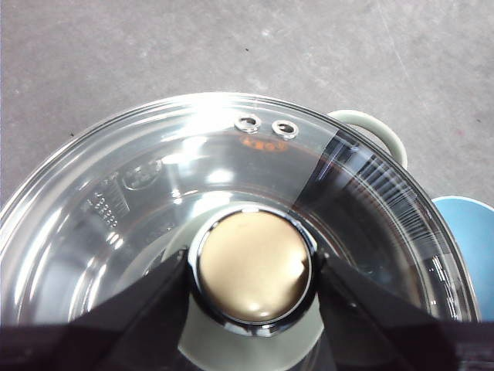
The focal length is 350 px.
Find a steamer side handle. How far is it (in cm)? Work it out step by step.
Pixel: (378, 131)
Opposite edges: (343, 110), (406, 154)
Span in the image = sqrt((406 - 343)^2 + (154 - 110)^2) = 77 px
Physical span: about 5.3 cm
Distance = focal length * physical span / span in the image = 350 * 5.3 / 77 = 24.1 cm
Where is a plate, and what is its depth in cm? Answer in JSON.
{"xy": [472, 233], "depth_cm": 31.7}
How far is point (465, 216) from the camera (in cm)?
31.3
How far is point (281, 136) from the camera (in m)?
0.225
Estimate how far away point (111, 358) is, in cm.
6.8
